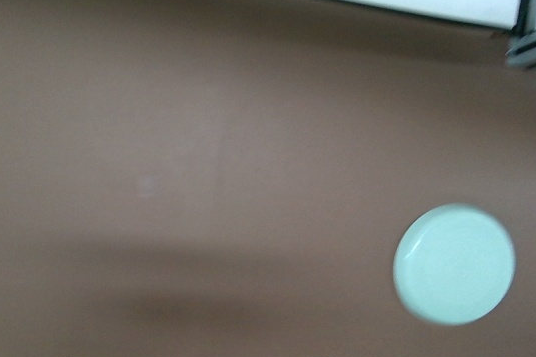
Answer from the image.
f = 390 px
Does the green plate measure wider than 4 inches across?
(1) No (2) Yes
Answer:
(2) Yes
